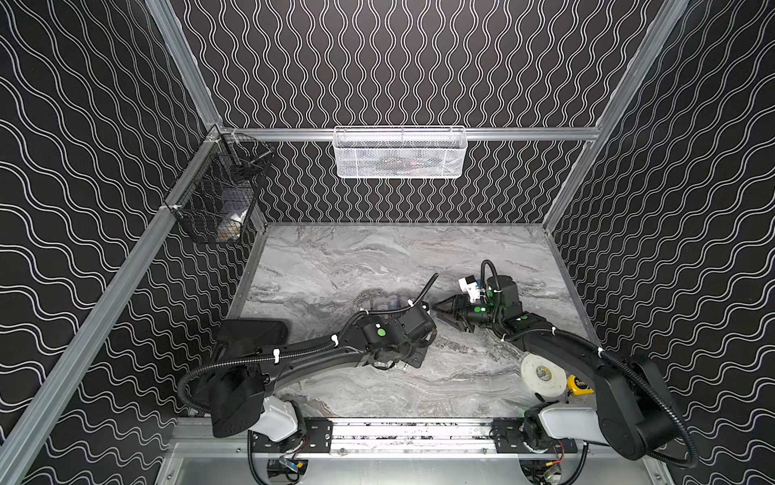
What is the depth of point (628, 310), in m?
0.830
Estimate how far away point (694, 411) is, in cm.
64.9
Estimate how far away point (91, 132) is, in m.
0.546
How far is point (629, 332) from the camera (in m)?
0.832
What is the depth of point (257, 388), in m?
0.410
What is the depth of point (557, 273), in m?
1.084
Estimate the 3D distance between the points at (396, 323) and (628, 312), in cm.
68.9
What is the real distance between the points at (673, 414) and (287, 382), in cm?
51.9
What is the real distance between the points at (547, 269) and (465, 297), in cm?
50.9
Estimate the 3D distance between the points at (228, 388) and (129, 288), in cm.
33.3
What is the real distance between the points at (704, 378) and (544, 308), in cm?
40.5
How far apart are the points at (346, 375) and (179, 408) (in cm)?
43.7
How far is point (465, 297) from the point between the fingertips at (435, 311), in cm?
11.0
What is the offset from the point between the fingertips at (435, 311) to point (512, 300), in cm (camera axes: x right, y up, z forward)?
15.2, 5.3, -15.2
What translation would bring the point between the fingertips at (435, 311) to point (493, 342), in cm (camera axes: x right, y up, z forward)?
19.0, -10.9, 7.8
